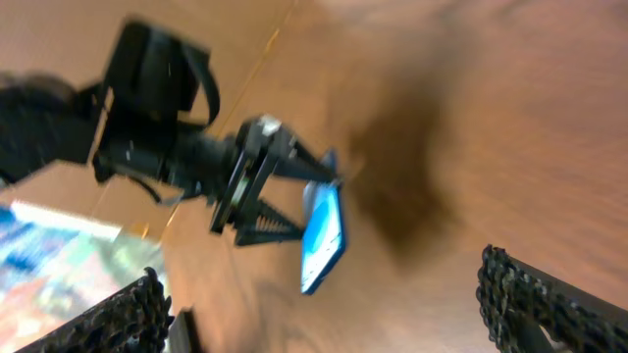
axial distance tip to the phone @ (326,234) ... 15.5 cm
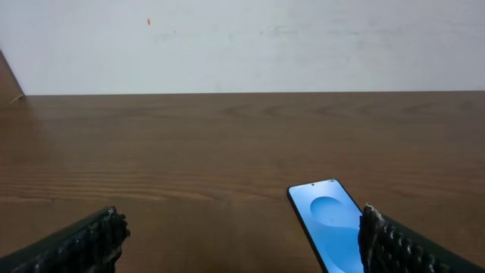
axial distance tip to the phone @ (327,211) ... 15.6 cm
